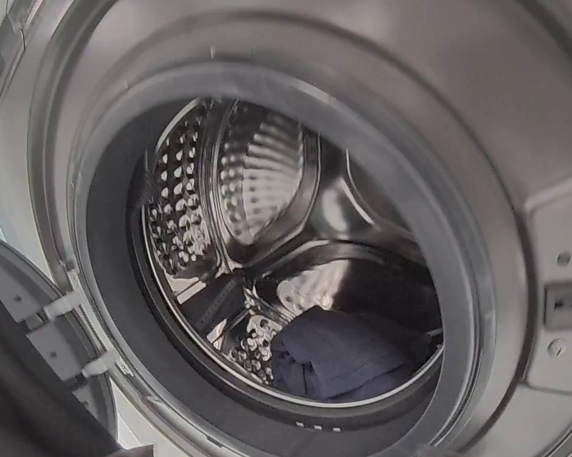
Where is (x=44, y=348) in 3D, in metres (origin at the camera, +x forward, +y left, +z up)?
(0.249, 0.243, -0.111)

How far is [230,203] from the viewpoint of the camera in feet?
1.750

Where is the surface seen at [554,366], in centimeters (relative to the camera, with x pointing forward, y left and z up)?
(10.6, -12.1, -5.6)

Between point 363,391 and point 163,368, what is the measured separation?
212mm

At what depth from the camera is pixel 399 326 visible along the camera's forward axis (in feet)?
1.436

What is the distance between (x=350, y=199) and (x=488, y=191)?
0.322m

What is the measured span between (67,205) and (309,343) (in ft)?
0.921

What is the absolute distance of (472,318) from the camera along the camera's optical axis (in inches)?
4.51

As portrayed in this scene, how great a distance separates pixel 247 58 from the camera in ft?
0.421

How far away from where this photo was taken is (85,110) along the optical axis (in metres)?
0.191

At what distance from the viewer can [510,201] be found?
10.5 cm

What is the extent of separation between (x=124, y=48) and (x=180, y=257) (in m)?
0.382

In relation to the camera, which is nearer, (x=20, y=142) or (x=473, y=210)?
(x=473, y=210)

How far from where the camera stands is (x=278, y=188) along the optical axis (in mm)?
483

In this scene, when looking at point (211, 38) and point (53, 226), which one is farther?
point (53, 226)

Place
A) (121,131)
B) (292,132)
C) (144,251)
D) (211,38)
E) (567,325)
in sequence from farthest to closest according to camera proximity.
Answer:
(292,132) > (144,251) > (121,131) > (211,38) > (567,325)

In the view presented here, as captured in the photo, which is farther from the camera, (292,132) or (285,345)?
(292,132)

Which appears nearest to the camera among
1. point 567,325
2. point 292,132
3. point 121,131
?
point 567,325

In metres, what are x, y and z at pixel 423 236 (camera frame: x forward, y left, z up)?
(0.117, -0.053, -0.002)

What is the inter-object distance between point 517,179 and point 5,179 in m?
0.416

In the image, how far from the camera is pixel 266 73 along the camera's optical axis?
0.126m

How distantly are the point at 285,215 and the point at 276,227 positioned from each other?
27mm

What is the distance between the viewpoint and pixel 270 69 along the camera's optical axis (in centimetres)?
12.5
